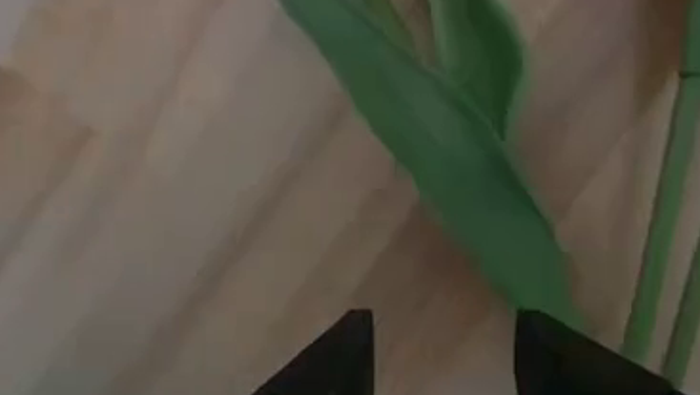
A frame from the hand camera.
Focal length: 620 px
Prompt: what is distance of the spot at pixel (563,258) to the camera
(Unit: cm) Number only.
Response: 12.0

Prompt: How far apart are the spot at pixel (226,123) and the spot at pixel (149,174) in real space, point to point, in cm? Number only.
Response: 2.0

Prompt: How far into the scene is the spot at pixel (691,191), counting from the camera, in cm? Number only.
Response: 12.1

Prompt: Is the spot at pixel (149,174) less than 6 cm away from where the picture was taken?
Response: No

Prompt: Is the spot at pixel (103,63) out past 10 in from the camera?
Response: No

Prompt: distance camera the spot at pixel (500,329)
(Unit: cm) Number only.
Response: 12.7

